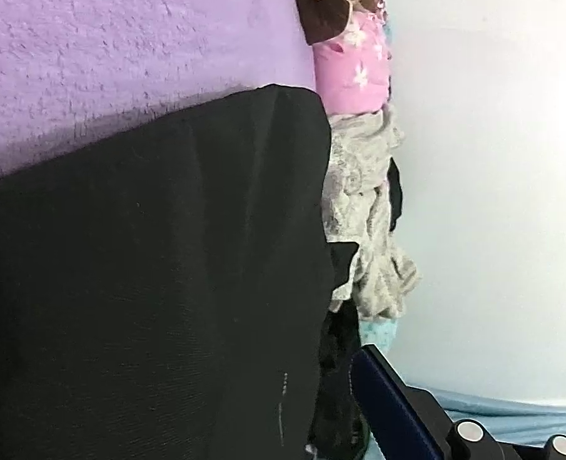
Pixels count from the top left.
Can you tell how far the point at column 354, row 106 is from the camera?
76.5 centimetres
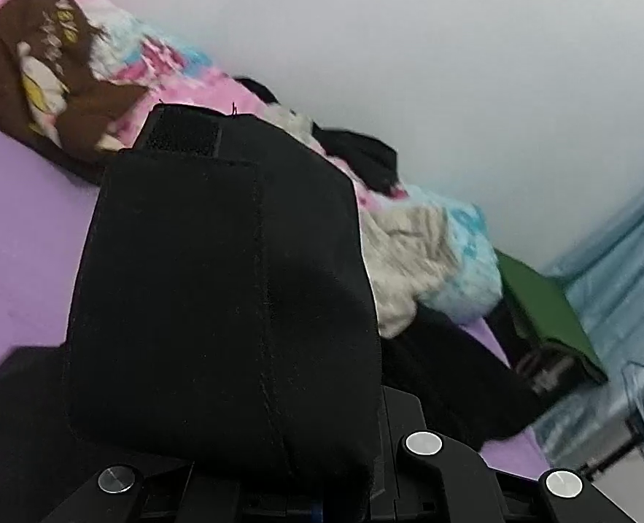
Can you tell how far the point at column 227, row 424 is from the camera?
6.8 centimetres
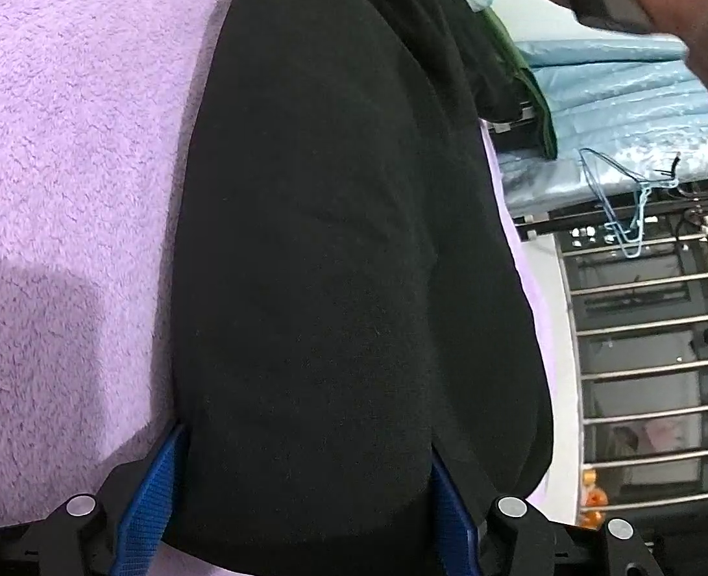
Can you tell how far the point at column 169, row 367 is from the camera?
10.6 centimetres
